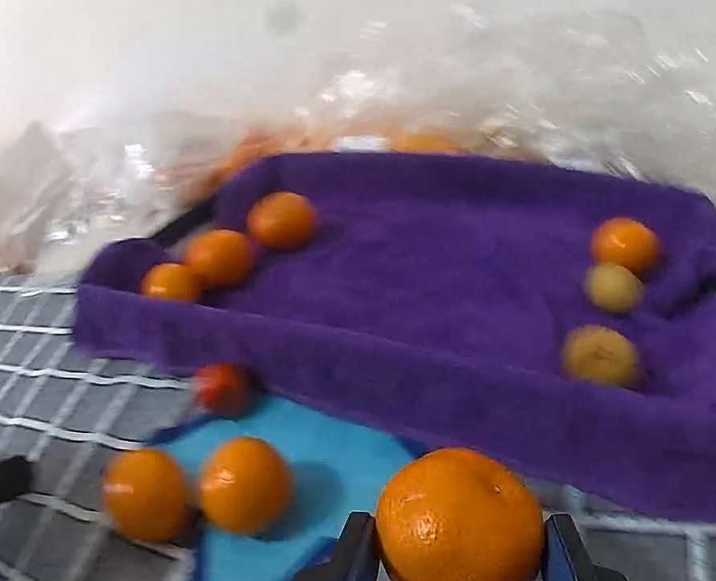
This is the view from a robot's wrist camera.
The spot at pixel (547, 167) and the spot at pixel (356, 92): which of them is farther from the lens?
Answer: From the camera's viewpoint, the farther of the spot at pixel (547, 167) and the spot at pixel (356, 92) is the spot at pixel (356, 92).
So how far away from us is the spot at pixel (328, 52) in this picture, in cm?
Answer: The spot at pixel (328, 52) lies at roughly 47.7 cm from the camera.
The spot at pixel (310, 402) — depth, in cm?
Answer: The depth of the spot at pixel (310, 402) is 19.3 cm.
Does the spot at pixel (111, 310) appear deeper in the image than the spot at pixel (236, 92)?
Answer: no
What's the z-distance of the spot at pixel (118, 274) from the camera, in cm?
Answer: In camera coordinates, the spot at pixel (118, 274) has a depth of 28.0 cm.
